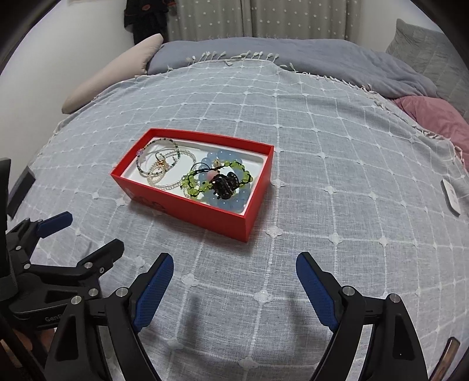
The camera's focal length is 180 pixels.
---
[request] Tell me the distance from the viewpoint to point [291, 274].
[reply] 0.165 metres
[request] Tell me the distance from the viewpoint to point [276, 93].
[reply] 0.380 metres
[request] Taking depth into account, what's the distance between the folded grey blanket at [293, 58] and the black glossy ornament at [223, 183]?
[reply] 0.677 metres
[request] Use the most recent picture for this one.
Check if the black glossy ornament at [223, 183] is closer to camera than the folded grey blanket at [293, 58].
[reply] yes
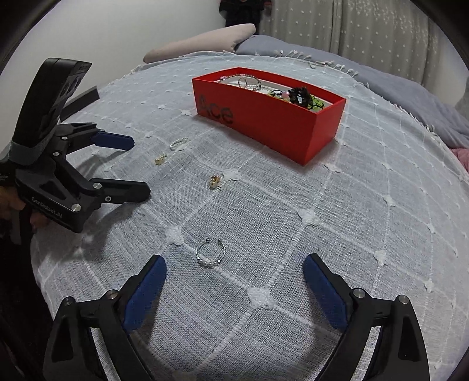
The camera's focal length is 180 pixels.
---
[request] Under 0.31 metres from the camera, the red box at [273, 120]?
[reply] yes
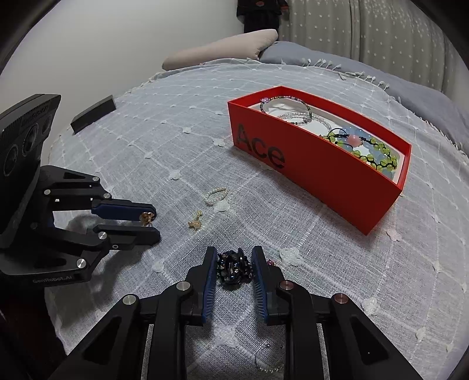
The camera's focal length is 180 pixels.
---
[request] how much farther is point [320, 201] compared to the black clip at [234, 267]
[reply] 0.038 metres
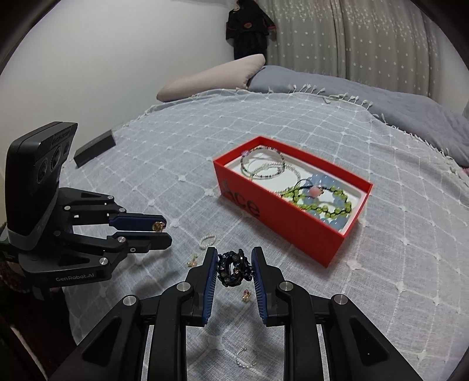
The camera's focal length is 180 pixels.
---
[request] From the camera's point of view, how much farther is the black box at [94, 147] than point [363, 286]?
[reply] 0.358 metres
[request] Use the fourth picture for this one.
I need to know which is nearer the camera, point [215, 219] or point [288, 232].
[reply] point [288, 232]
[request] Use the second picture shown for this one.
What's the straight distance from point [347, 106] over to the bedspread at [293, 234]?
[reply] 0.340 metres
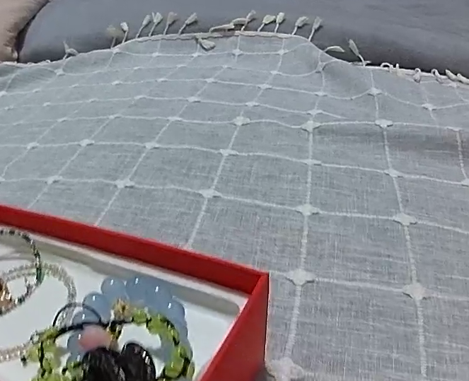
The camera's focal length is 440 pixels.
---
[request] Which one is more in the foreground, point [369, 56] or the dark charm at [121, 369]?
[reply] the dark charm at [121, 369]
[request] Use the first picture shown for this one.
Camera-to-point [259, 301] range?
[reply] 0.154 metres
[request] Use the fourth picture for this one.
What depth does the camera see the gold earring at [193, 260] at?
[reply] 0.191 metres
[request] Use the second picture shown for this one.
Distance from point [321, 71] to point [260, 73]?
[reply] 0.527 metres
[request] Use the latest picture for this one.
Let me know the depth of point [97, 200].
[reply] 0.328 metres
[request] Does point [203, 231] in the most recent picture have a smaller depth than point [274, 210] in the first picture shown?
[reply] no
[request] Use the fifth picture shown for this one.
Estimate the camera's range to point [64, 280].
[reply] 0.199 metres
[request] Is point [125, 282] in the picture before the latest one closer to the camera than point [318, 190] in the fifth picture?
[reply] yes
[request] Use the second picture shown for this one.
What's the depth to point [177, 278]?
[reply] 0.104 metres
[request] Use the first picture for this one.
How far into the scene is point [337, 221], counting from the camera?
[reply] 0.191 metres
